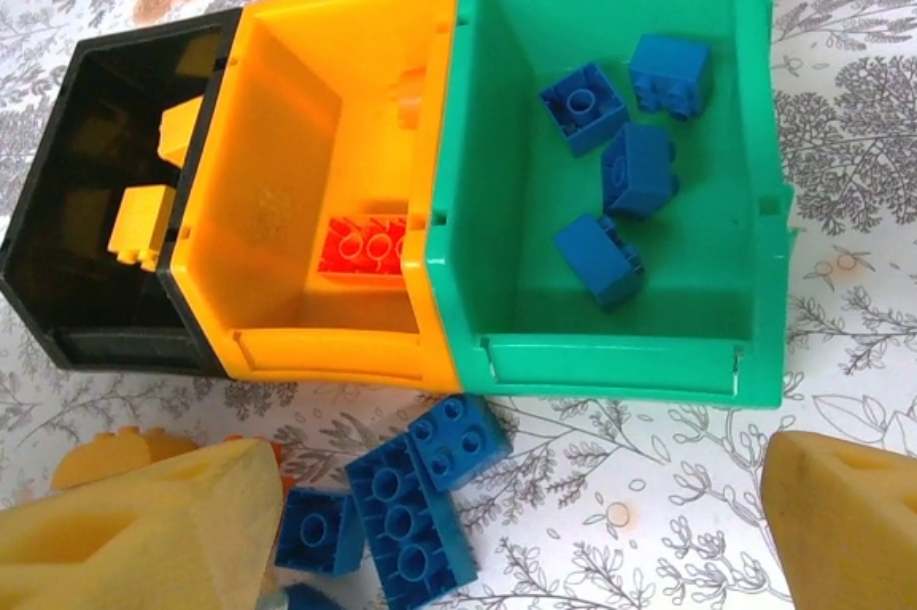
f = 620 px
1. Would pulling the black bin at <112, 348> to the left bring it closer to the centre of the photo? Format: JSON
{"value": "no"}
2. Does moving the black bin at <112, 348> to the image centre require decreasing its x-coordinate? Format: JSON
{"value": "no"}
